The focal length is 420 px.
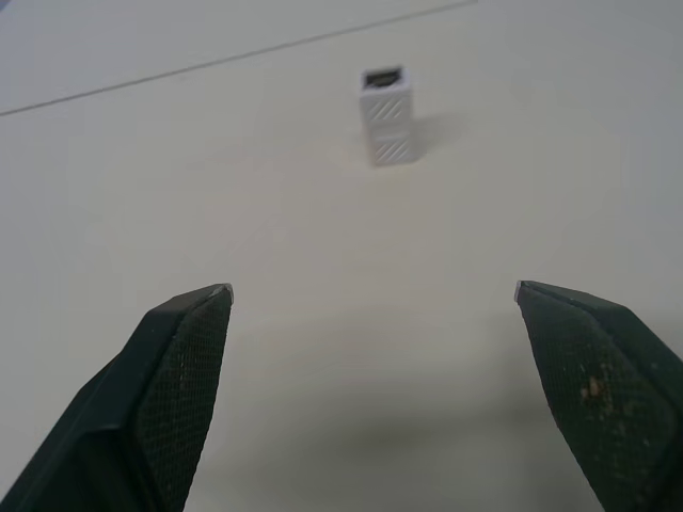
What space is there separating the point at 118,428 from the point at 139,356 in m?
0.01

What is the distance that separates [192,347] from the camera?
0.07 meters

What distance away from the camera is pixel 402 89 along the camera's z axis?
15.5 cm

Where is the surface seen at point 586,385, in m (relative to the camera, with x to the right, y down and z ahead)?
(0.043, 0.022, 0.073)

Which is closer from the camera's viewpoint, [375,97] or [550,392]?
[550,392]

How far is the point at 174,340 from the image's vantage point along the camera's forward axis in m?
0.07

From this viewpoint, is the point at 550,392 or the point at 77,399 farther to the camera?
the point at 550,392

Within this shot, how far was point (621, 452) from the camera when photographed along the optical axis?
0.210ft

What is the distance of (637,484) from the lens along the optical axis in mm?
61

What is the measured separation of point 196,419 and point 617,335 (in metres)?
0.07

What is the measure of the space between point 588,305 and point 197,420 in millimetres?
73

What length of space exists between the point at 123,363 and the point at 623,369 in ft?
0.25

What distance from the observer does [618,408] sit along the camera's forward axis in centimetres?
6.5

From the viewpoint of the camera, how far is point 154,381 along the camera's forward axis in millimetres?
61

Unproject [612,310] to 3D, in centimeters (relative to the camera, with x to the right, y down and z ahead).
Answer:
(4.7, 0.9, 7.3)

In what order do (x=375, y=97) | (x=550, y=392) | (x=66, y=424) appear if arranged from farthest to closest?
(x=375, y=97) > (x=550, y=392) > (x=66, y=424)

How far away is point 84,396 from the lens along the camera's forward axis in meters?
0.06

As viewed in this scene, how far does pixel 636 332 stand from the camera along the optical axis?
0.220ft

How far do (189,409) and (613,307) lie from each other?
0.249 ft

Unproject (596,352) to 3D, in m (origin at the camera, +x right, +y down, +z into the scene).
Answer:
(0.043, 0.016, 0.070)

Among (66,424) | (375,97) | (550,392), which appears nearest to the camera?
(66,424)
